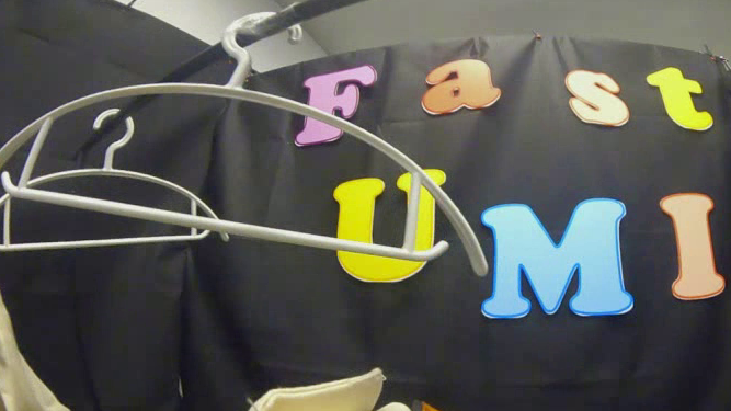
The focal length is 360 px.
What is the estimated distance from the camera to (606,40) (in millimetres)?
843

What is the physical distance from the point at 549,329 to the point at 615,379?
8.41 inches

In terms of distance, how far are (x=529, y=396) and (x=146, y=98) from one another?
892mm

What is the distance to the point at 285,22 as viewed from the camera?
0.744 ft

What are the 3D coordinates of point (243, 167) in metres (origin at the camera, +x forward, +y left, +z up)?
(1.117, 0.404, 0.153)

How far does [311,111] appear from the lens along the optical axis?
232 mm

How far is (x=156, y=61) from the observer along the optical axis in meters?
0.950

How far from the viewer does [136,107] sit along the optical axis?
335 mm

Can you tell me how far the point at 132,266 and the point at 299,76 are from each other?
0.912 m

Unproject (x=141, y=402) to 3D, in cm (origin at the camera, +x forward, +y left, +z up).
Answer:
(73.3, 70.6, -61.3)

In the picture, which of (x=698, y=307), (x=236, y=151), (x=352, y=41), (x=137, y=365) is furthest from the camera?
(x=352, y=41)

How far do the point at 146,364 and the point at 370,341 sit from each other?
70.7cm

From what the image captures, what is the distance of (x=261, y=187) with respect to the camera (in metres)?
1.066

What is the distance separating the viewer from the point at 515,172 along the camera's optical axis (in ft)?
2.604

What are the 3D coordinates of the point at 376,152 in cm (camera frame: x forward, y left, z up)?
(96.3, -2.8, 16.6)

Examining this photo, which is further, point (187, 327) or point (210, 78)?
point (210, 78)

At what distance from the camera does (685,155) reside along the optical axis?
622mm

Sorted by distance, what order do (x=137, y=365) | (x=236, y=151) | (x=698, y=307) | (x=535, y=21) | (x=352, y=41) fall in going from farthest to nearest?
(x=352, y=41)
(x=535, y=21)
(x=236, y=151)
(x=137, y=365)
(x=698, y=307)

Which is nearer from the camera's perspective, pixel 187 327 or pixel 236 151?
pixel 187 327

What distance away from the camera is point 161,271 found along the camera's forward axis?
97.1 centimetres

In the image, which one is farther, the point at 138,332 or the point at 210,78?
the point at 210,78

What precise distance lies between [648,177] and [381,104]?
773 mm

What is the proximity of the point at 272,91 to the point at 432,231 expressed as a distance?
33.98 inches
